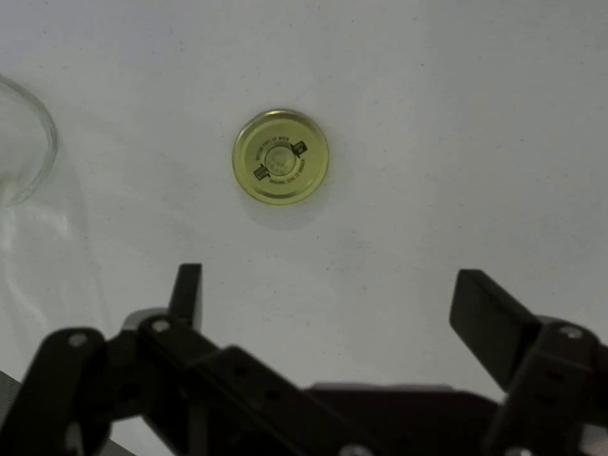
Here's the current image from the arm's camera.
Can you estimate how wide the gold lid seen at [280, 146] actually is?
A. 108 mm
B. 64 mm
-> B
